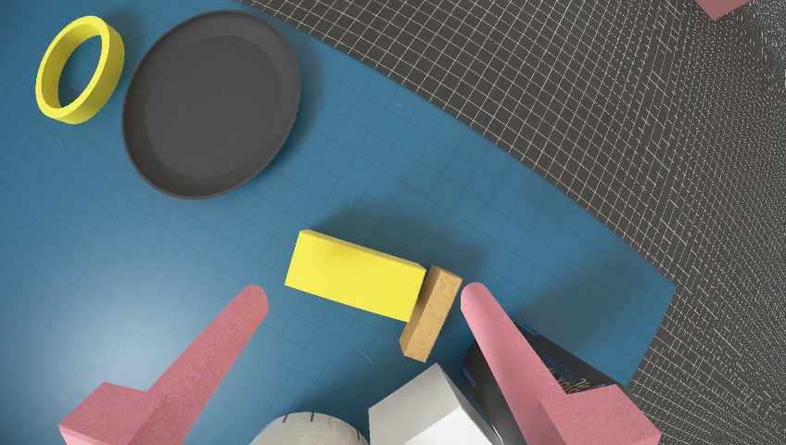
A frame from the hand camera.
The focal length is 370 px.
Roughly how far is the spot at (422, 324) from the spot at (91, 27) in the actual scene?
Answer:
Approx. 357 millimetres.
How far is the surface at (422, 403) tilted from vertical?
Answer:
Approx. 0°.
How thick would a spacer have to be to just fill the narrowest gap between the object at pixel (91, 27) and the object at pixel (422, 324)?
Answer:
Approx. 289 millimetres.
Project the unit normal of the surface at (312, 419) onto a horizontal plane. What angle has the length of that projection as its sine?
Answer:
Approx. 80°.
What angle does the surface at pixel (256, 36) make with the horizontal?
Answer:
Approx. 25°.
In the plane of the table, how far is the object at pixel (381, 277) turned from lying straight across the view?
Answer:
Approx. 17°.
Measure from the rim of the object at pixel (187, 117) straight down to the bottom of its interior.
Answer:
Approx. 12 millimetres.
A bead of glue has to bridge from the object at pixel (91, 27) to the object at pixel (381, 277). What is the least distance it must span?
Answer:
Approx. 205 millimetres.
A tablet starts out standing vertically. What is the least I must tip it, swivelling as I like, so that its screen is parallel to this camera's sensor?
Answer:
Approx. 85°.
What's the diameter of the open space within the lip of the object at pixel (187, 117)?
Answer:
Approx. 138 millimetres.
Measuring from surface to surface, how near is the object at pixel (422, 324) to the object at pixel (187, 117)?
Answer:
Approx. 126 millimetres.
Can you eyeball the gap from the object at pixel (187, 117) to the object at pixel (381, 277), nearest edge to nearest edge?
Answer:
Approx. 48 millimetres.
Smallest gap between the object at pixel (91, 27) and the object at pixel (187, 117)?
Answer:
Approx. 25 millimetres.
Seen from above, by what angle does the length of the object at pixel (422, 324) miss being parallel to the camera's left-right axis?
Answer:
Approx. 67°.
